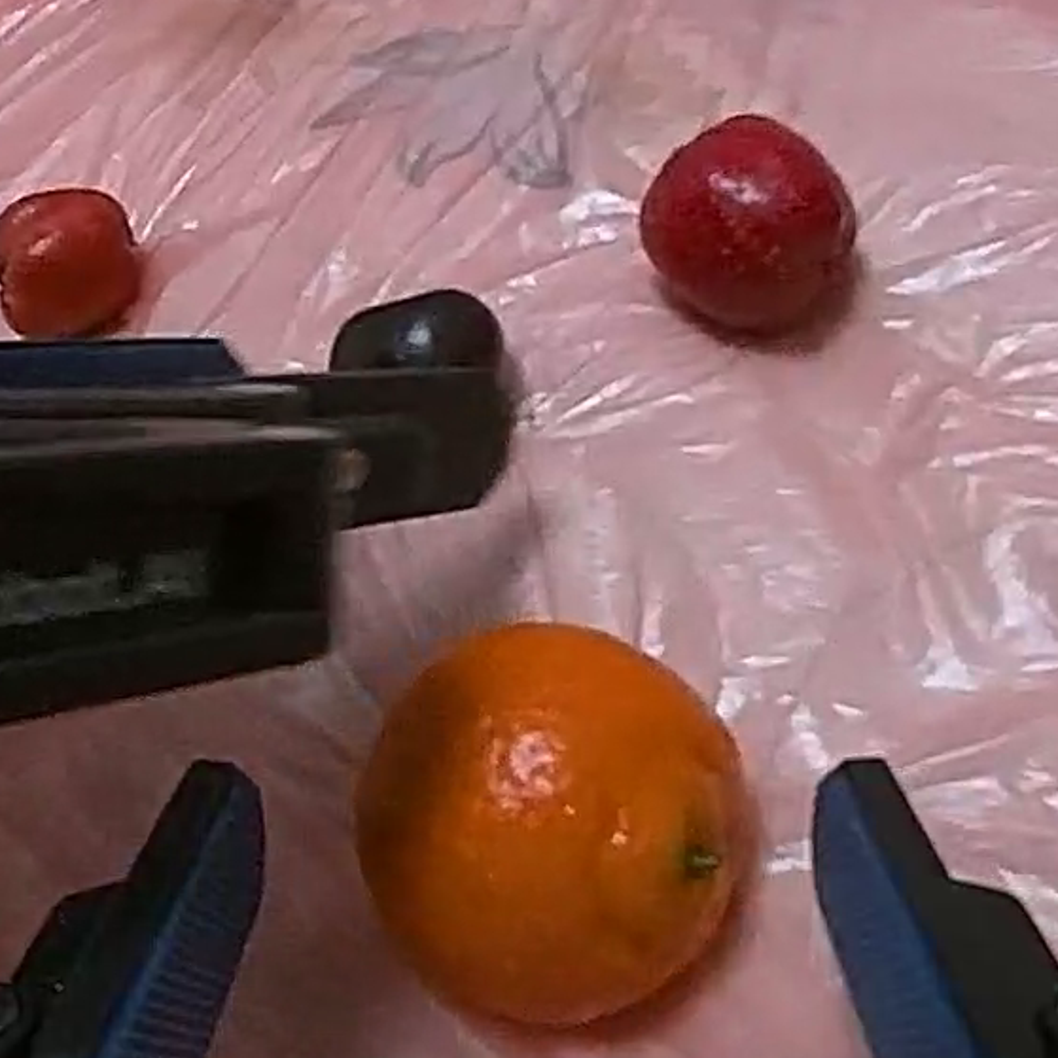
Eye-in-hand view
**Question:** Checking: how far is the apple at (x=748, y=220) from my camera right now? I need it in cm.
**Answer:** 17.5 centimetres or so.

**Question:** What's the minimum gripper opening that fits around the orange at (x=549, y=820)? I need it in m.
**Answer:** 0.043 metres or so.

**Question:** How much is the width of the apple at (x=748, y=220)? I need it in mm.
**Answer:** Just about 34 millimetres.

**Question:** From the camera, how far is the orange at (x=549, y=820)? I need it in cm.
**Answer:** Maybe 11.2 centimetres.

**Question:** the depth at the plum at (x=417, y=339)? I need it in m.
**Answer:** The depth is 0.179 metres.

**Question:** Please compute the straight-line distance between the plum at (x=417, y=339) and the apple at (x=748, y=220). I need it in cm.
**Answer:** Straight line: 5.4 centimetres.

